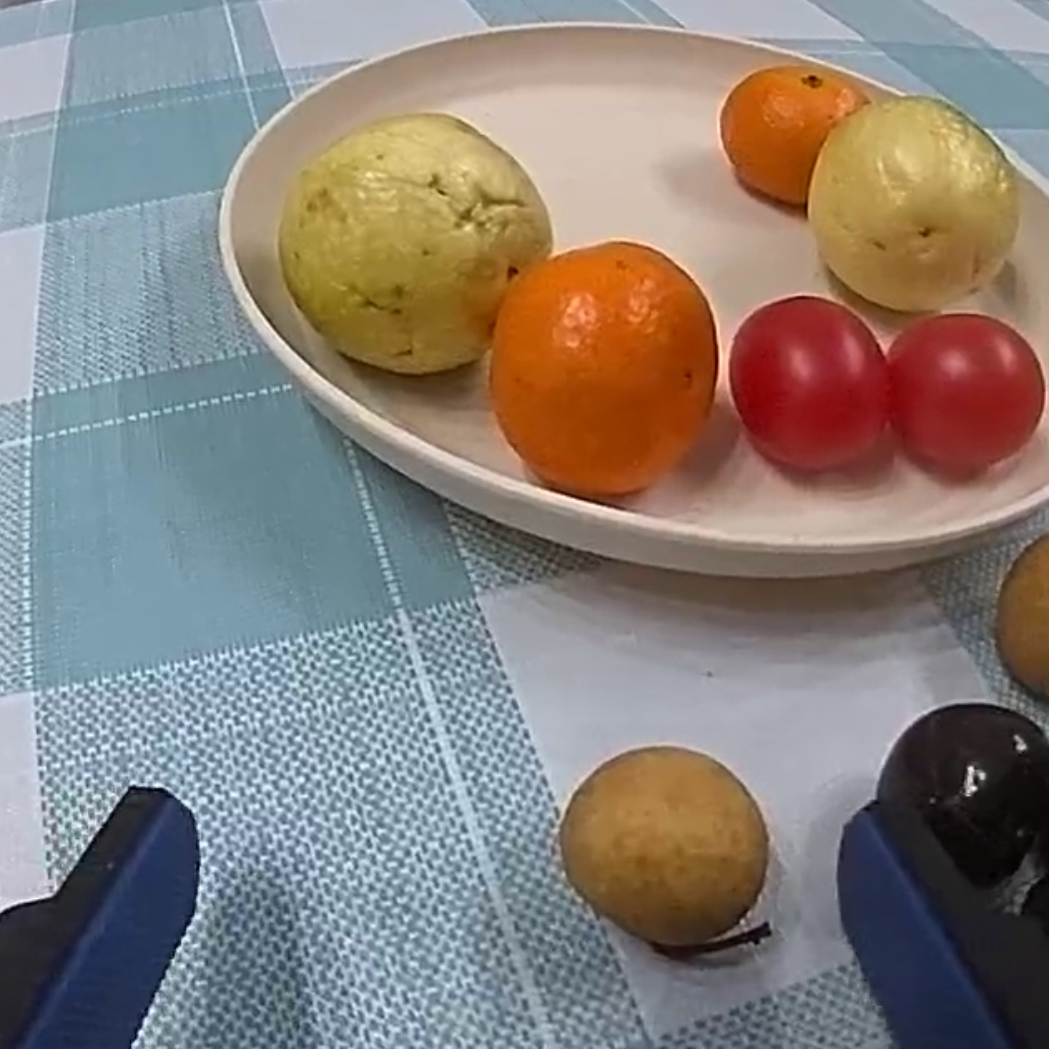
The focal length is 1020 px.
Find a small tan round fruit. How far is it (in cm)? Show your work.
Position in the image: (665, 843)
Edges: (609, 920), (725, 769)
Size in pixels = √((725 - 609)² + (920 - 769)²) = 190 px
True size ≈ 2.3 cm
Distance from the camera = focal length × true size / size in pixels = 1020 × 2.3 / 190 = 12.3 cm
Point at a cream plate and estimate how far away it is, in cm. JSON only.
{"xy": [600, 108], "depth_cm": 26.8}
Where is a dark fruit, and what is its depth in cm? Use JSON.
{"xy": [970, 768], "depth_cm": 12.3}
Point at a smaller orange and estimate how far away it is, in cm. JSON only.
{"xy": [775, 123], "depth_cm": 23.0}
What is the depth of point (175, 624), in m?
0.159
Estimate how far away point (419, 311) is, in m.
0.166
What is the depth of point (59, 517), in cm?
17.2
